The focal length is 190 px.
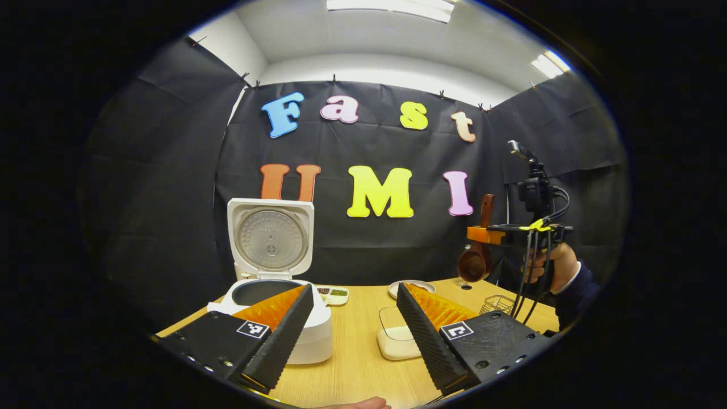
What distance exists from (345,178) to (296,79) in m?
0.898

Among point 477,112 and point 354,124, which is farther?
point 477,112

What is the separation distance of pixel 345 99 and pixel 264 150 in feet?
1.888

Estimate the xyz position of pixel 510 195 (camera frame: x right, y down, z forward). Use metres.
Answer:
(0.992, -0.090, 0.922)

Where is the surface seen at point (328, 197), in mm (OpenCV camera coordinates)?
(-172, -52, 867)

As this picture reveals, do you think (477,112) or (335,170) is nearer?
(335,170)

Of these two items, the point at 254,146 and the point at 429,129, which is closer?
the point at 254,146

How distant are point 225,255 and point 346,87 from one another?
132.6 cm

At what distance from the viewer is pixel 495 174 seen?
973mm

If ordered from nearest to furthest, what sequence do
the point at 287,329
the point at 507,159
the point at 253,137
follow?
the point at 287,329, the point at 253,137, the point at 507,159

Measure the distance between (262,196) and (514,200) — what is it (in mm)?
1505

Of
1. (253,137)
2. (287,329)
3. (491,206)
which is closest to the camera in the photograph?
(287,329)

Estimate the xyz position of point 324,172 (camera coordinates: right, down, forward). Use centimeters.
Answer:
(-19.9, -19.6, 87.6)

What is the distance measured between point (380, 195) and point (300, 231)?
0.547 m

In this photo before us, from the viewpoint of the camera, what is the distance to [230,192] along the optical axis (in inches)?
29.66

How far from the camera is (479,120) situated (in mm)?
1015

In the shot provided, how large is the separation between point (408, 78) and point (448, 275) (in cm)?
154.2

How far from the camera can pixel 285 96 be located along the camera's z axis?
2.769 ft

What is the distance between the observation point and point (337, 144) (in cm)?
89.4

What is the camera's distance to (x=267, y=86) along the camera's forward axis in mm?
819

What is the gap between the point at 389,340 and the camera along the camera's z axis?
0.319 metres

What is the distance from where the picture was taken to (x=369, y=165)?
2.991 ft

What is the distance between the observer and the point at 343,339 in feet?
1.136
